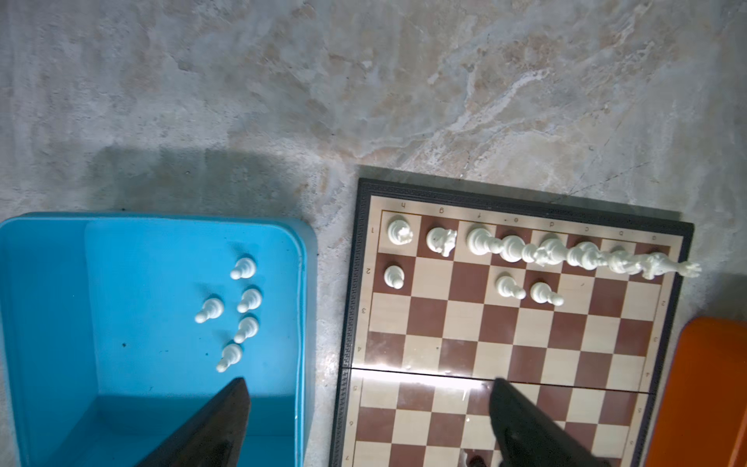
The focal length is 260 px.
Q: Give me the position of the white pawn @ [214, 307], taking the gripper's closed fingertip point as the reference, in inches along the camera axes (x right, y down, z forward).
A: (-4.9, 0.0, 4.7)
